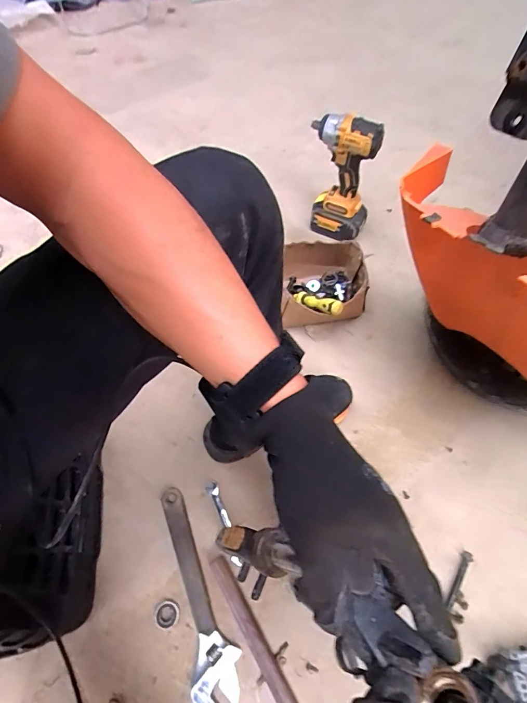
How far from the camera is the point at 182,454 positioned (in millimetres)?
675

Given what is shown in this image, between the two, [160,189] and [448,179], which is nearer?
[160,189]

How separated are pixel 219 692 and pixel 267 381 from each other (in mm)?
525

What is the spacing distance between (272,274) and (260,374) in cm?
18.1

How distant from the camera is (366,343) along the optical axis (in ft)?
2.589

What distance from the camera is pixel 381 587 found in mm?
248

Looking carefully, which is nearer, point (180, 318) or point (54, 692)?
point (180, 318)

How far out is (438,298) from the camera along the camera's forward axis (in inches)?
24.53

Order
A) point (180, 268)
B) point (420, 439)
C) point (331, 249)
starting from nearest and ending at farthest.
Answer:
point (180, 268), point (420, 439), point (331, 249)

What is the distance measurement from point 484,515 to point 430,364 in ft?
0.907

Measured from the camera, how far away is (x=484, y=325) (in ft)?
1.960

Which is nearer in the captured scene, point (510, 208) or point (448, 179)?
point (510, 208)

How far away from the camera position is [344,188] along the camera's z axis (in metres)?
0.830

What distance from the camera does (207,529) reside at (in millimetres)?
619

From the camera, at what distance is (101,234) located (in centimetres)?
22.6

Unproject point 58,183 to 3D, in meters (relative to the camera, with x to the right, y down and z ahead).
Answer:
(-0.115, -0.095, 0.215)

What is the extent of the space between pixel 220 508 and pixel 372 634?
17.11 inches

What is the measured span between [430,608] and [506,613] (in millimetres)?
499

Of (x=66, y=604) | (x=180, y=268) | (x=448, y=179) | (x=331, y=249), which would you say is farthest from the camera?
(x=448, y=179)

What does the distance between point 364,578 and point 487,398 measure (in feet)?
1.911

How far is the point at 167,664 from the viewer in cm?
53.7

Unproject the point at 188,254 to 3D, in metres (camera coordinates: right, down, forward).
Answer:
(-0.045, -0.059, 0.231)

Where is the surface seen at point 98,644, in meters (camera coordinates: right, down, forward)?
(-0.237, 0.420, 0.547)
